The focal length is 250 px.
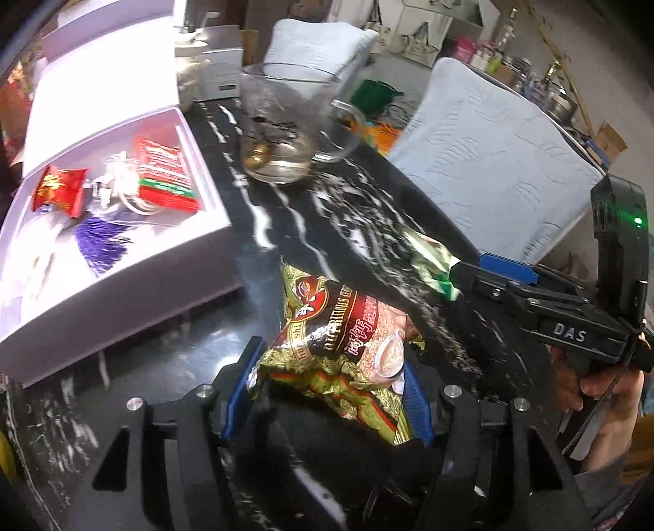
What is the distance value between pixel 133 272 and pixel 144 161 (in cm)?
13.5

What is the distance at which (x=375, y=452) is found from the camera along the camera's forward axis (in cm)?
12.2

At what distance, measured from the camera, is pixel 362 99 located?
1610 mm

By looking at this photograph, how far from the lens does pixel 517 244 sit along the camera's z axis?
37.9 cm

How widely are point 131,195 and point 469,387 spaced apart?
0.309 metres

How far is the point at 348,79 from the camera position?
0.457 m

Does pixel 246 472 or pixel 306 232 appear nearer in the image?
pixel 246 472

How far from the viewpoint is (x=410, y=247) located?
0.224m

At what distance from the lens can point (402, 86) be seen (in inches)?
63.70

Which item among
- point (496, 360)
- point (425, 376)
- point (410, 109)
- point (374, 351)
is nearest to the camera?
point (425, 376)

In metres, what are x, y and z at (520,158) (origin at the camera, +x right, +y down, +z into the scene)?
(0.383, -0.232, 0.341)

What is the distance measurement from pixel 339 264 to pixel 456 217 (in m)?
0.377

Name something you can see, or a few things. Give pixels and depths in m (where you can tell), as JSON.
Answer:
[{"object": "glass mug", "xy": [286, 123]}, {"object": "black marble table", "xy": [286, 229], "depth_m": 0.202}, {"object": "open lilac box", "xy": [123, 253]}, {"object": "purple tassel", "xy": [102, 245]}]

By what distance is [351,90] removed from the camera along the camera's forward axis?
1.698 m

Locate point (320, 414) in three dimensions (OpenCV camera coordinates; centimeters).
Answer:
(-0.3, 8.0, 13.0)

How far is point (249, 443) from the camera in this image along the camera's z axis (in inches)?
4.41

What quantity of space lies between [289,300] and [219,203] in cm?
6.6

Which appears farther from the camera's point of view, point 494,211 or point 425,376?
point 494,211
